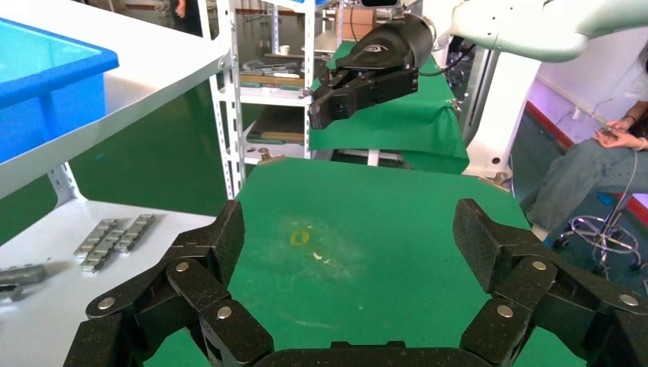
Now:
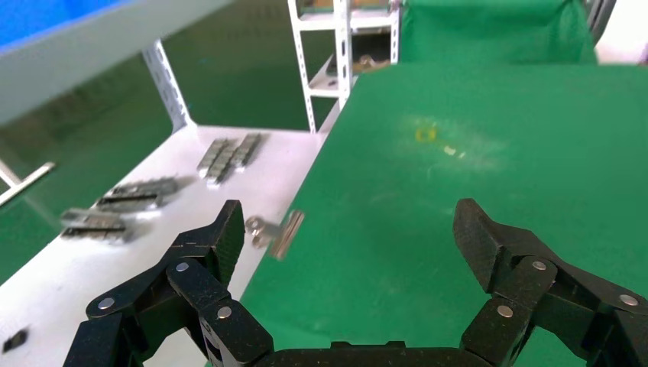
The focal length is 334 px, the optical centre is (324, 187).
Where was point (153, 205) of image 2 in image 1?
[8, 299]
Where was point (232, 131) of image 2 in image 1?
[125, 209]
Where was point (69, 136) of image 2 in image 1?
out of view
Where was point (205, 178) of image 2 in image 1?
[81, 265]
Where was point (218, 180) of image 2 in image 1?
[97, 268]
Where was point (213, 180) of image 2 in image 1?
[91, 267]
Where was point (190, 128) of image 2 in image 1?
[79, 202]
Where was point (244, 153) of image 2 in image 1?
[131, 237]
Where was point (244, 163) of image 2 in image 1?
[129, 248]
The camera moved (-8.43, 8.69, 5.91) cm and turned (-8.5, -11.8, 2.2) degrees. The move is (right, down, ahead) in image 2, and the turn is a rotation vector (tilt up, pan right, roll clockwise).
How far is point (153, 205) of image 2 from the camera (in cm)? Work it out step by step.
Same point in image 1: (8, 299)
Lens distortion: small
With the camera's turn undone = (8, 299) rotated by (8.5, 11.8, -2.2) degrees = (129, 243)
Disparity in y = 243 − 205 = 38 px
Pixels from centre = 243 − 187 = 56 px
Depth = (focal length × move down − pixels from centre × move ahead) / disparity = (334 × 8.69 − 56 × 5.91) / 38 = (2902.46 − 330.96) / 38 = 2571.5 / 38 = 67.7 cm
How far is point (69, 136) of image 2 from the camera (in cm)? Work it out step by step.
Same point in image 1: out of view, so can't triangulate
Depth by eye ≈ 265.1 cm
